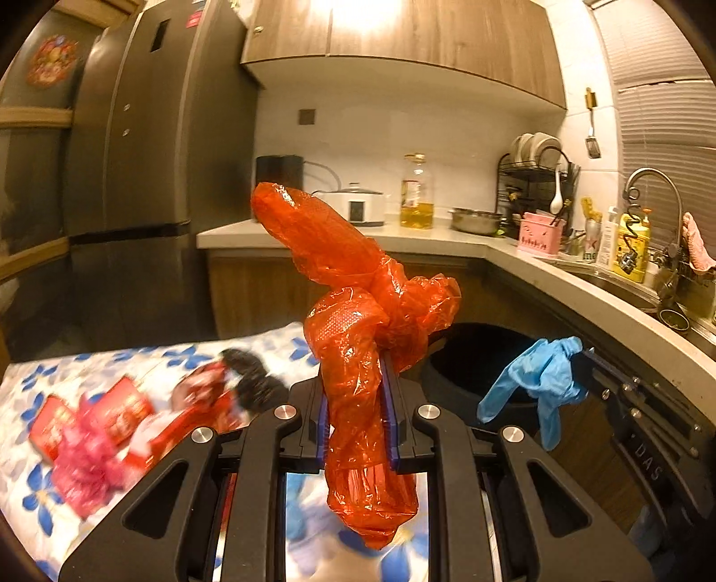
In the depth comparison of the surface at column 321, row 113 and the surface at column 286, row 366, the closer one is the surface at column 286, row 366.
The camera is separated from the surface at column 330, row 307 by 108 millimetres.
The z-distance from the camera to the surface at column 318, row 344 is 97 millimetres.
